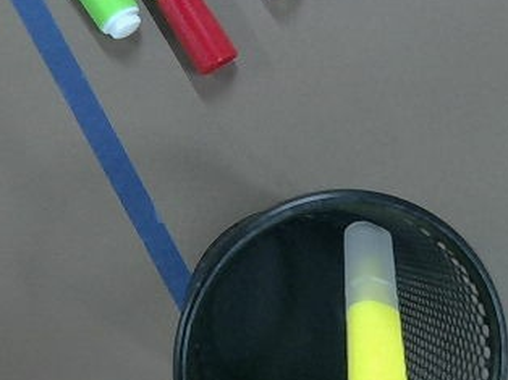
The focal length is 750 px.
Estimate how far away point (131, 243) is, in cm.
27.8
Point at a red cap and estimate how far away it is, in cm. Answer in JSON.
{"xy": [201, 36], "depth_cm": 27.0}
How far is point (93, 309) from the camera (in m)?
0.28
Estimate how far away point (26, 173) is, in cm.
27.0
